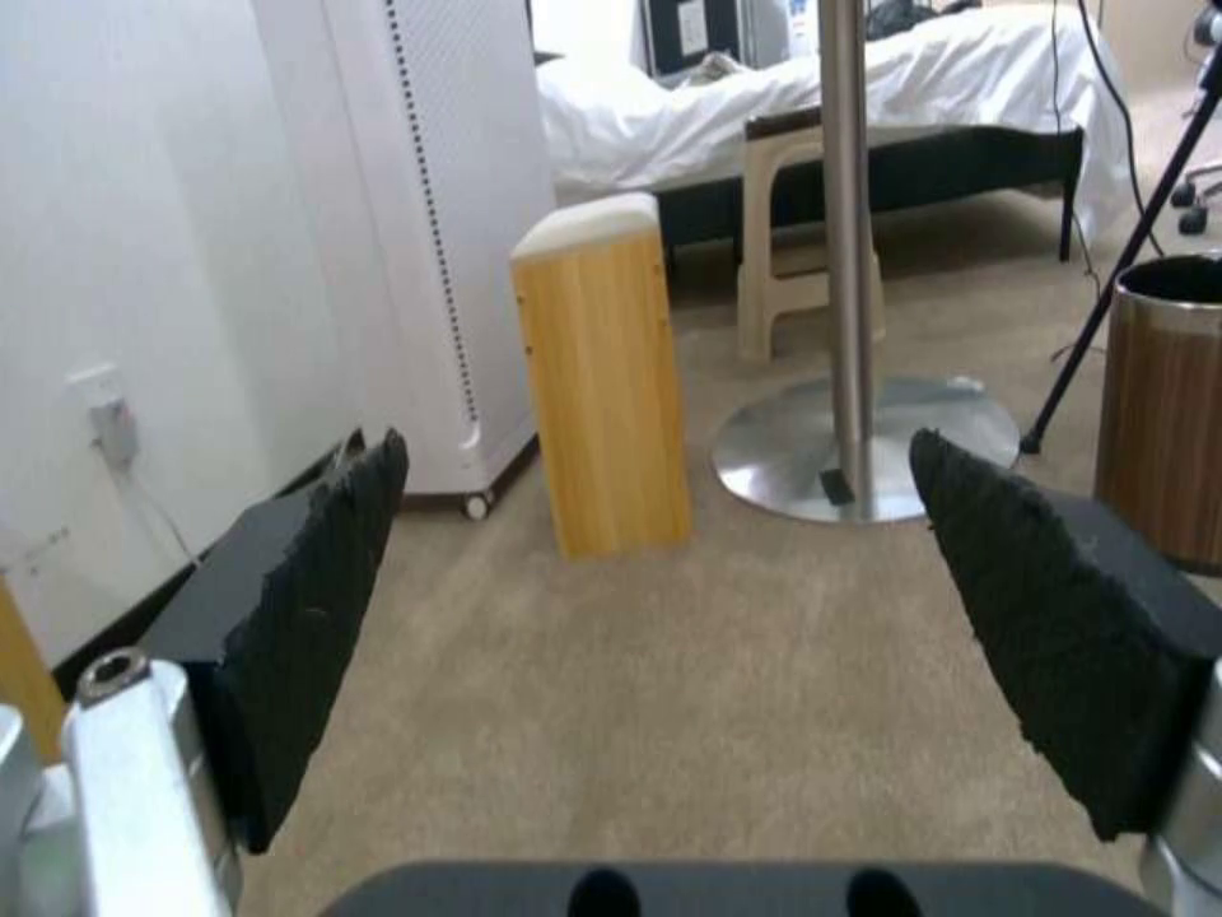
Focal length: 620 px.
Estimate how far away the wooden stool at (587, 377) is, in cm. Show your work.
Physical size ≈ 22.5 cm
Opposite edges: (531, 384), (675, 367)
Apparent size = √((675 - 531)² + (384 - 367)²) = 145 px
Distance = focal length × physical size / apparent size = 620 × 22.5 / 145 = 96.2 cm
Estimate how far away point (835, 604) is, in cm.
81.5
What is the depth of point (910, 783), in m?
0.589
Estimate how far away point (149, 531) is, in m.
1.138
